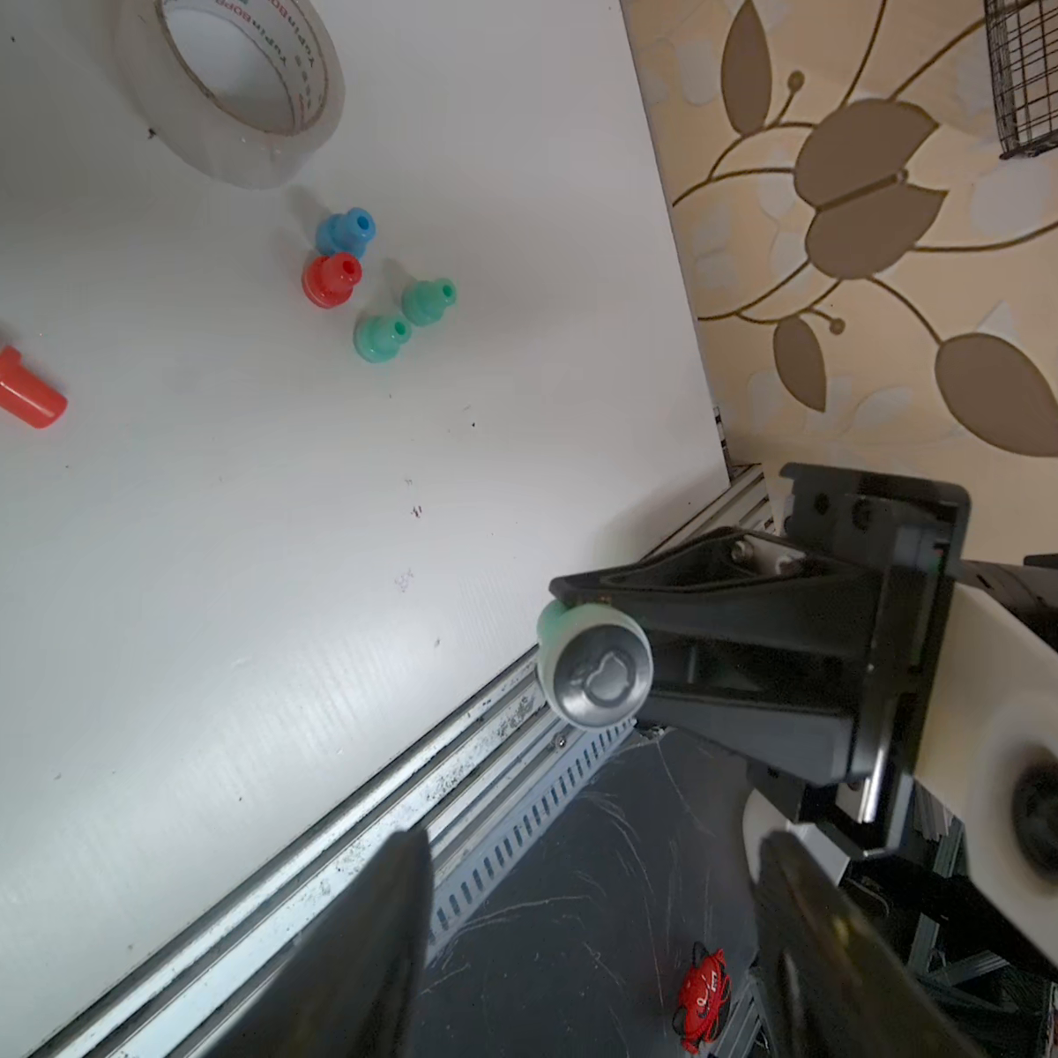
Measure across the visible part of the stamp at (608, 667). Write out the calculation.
True size: about 2.7 cm
Edges: (535, 661), (652, 671)
Size in pixels = sqrt((652 - 535)^2 + (671 - 661)^2) = 117 px
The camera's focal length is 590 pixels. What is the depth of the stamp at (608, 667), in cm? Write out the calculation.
Depth = focal length * true size / size in pixels = 590 * 2.7 / 117 = 13.6 cm
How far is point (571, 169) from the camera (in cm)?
53.4
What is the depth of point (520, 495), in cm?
48.2
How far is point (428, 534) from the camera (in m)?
0.418
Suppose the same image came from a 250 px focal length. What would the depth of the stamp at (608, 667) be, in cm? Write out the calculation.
Depth = focal length * true size / size in pixels = 250 * 2.7 / 117 = 5.8 cm
